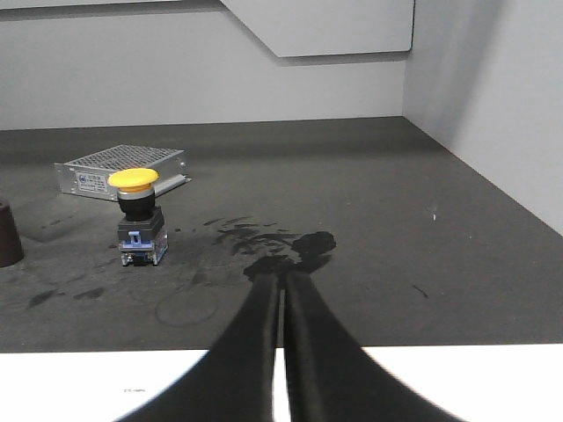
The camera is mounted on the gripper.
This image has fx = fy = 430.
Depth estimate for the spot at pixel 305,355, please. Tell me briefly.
Close to 7.9 cm.
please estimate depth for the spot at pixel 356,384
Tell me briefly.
About 6.9 cm.
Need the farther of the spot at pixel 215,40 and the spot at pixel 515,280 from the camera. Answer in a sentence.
The farther one is the spot at pixel 215,40.
